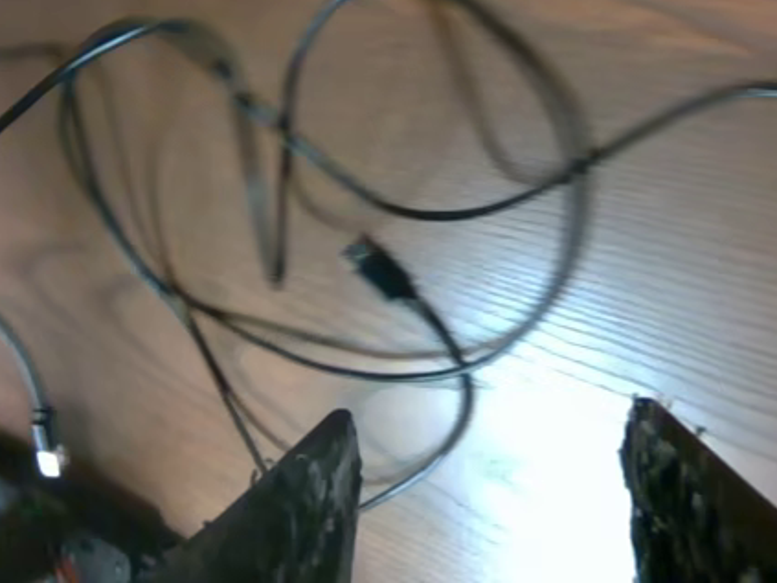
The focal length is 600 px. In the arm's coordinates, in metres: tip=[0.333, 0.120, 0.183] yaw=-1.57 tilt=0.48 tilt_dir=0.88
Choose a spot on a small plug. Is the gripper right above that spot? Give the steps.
Small plug: pixel (375, 263)
Going straight down, the gripper lands at: (636, 277)
Error right in the image ~ -0.138 m
Error up in the image ~ -0.004 m
Image right, in the arm's axes = (cos(yaw), sin(yaw)) = (cos(-1.57), sin(-1.57)) = (0.001, -1.000)
Image up, in the arm's axes = (-sin(yaw), cos(yaw)) = (1.000, 0.001)
Move = error right * image right + error up * image up = -0.138 * (0.001, -1.000) + (-0.004) * (1.000, 0.001) = (-0.004, 0.138) m
Target = tip + move = (0.333, 0.120) + (-0.004, 0.138) = (0.329, 0.258) m
Length of the move = sqrt((-0.004)**2 + 0.138**2) = 0.138 m
Lined up (within 0.02 m)? 0.138 >= 0.02, so no
